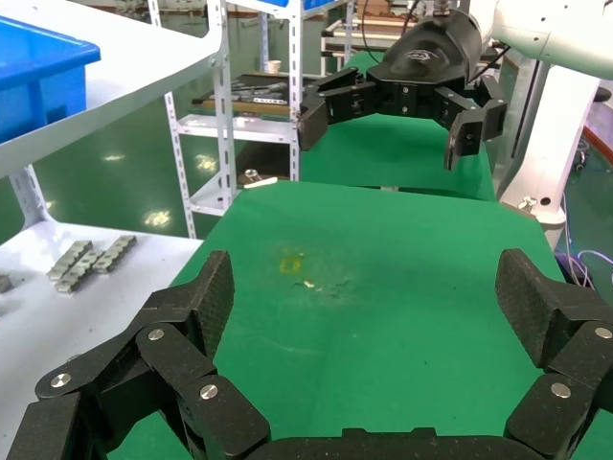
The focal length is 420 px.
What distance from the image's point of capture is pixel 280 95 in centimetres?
168.5

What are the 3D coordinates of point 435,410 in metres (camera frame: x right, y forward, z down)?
(0.144, 0.453, 0.202)

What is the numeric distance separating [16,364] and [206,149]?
257.5 centimetres

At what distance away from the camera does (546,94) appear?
65.88 inches

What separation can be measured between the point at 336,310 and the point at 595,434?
0.329 metres

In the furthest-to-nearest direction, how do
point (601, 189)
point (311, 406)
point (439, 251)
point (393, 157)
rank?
1. point (601, 189)
2. point (393, 157)
3. point (439, 251)
4. point (311, 406)

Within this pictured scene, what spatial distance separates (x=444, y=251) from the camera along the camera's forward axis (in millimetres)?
699

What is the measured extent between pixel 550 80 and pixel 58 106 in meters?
1.823

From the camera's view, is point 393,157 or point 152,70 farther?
point 393,157

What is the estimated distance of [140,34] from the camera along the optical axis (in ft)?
2.057

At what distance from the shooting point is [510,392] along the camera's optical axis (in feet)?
1.541

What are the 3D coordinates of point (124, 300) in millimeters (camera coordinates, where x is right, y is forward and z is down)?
(-326, 772, 128)

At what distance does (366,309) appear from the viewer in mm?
586

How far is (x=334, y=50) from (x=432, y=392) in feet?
8.190

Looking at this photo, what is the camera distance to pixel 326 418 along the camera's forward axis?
0.447 metres

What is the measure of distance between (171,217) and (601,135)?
139.64 inches

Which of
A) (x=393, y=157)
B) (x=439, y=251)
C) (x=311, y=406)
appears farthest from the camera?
(x=393, y=157)

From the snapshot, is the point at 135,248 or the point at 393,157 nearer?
the point at 135,248

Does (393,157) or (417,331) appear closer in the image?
(417,331)

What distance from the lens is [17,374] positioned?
2.078 feet

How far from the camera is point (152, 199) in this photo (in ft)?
8.467

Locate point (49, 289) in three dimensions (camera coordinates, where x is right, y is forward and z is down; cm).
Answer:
(-46.8, 78.8, 11.0)

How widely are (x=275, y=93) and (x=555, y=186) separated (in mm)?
1313
